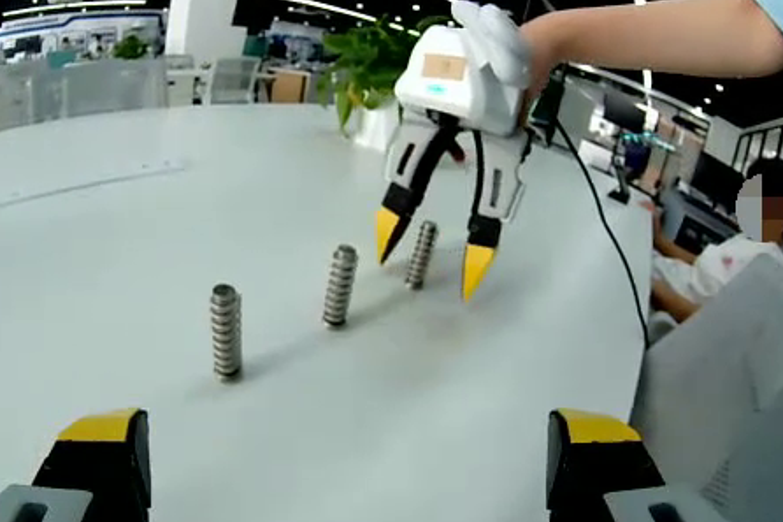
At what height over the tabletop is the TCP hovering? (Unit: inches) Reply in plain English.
The tips are 2.2 inches up.

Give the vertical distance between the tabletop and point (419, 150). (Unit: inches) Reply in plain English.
Its height is 4.3 inches.

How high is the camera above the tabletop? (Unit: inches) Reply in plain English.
It's 6.3 inches up.

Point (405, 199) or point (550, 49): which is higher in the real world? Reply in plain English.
It's point (550, 49).

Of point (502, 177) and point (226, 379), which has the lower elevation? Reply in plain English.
Point (226, 379) is lower.

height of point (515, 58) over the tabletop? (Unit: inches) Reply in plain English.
Its height is 7.4 inches.

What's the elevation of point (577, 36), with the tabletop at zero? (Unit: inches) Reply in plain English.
Its height is 9.3 inches.

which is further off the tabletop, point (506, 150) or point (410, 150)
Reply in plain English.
Point (506, 150) is higher.

